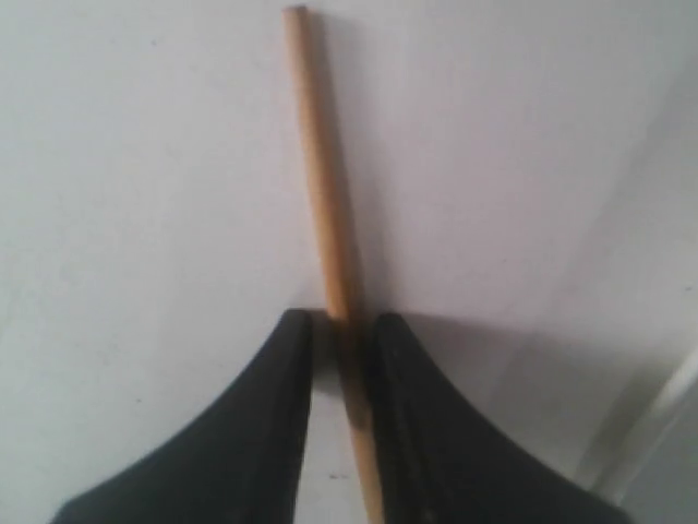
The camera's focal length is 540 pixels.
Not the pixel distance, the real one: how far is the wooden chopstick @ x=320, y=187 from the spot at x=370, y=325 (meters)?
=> 0.033
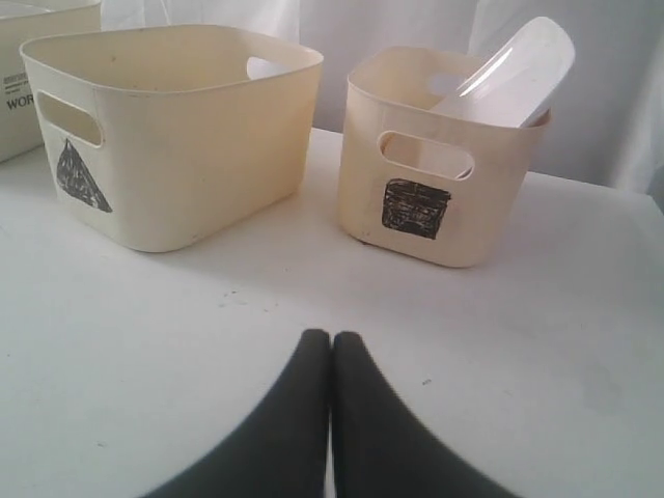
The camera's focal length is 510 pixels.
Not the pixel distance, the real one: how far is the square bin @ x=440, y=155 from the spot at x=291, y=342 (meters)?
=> 0.207
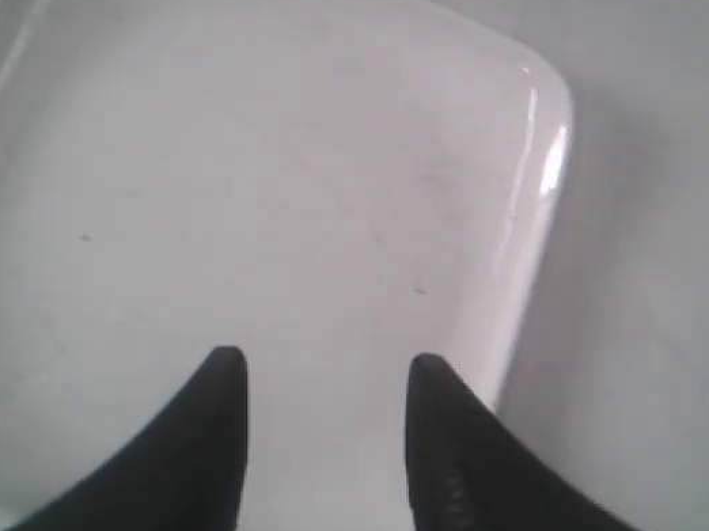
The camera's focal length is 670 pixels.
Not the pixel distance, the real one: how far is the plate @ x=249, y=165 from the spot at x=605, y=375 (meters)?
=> 0.184
